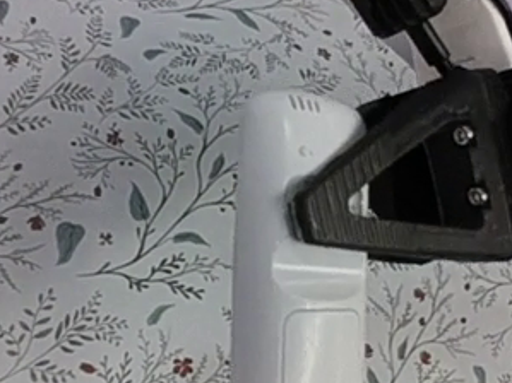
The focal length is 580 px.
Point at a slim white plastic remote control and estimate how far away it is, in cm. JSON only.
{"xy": [300, 294], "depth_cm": 16.7}
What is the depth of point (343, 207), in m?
0.168
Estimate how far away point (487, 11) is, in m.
0.210
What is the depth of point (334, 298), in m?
0.172
